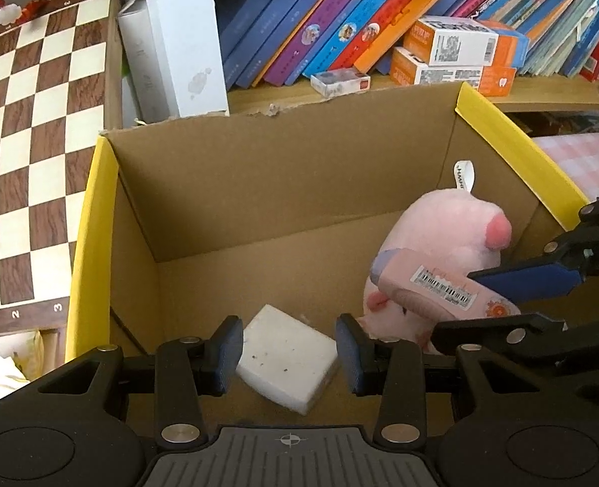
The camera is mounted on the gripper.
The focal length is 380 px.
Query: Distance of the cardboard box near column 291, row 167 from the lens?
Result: About 0.235 meters.
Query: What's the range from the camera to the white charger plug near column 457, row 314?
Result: Not in view.
